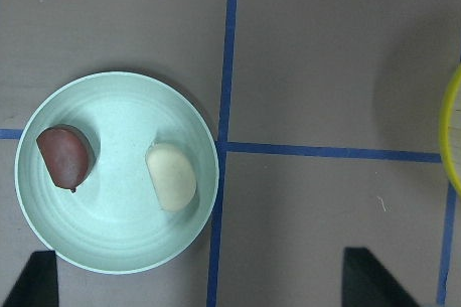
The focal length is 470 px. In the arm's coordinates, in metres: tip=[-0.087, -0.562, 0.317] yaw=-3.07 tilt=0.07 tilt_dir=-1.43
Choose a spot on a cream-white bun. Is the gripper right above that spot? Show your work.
Cream-white bun: pixel (170, 174)
Going straight down, the gripper lands at: (174, 136)
Gap right in the image: about -0.004 m
Gap up in the image: about -0.032 m
Image right, in the arm's axes = (cos(yaw), sin(yaw)) = (cos(-3.07), sin(-3.07)) = (-0.997, -0.072)
Image up, in the arm's axes = (-sin(yaw), cos(yaw)) = (0.072, -0.997)
Move = gap right * image right + gap up * image up = -0.004 * (-0.997, -0.072) + (-0.032) * (0.072, -0.997) = (0.002, 0.032) m
Goal = tip + move = (-0.087, -0.562) + (0.002, 0.032) = (-0.085, -0.530) m
Length of the move = sqrt(0.002^2 + 0.032^2) = 0.032 m
Lined up (within 0.02 m)? 0.032 >= 0.02, so no
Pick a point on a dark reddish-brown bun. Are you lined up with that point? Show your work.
Dark reddish-brown bun: pixel (65, 157)
Going straight down, the gripper lands at: (174, 136)
Gap right in the image: about -0.104 m
Gap up in the image: about -0.014 m
Image right, in the arm's axes = (cos(yaw), sin(yaw)) = (cos(-3.07), sin(-3.07)) = (-0.997, -0.072)
Image up, in the arm's axes = (-sin(yaw), cos(yaw)) = (0.072, -0.997)
Move = gap right * image right + gap up * image up = -0.104 * (-0.997, -0.072) + (-0.014) * (0.072, -0.997) = (0.103, 0.021) m
Goal = tip + move = (-0.087, -0.562) + (0.103, 0.021) = (0.016, -0.541) m
Length of the move = sqrt(0.103^2 + 0.021^2) = 0.105 m
Lined up (within 0.02 m)? 0.105 >= 0.02, so no
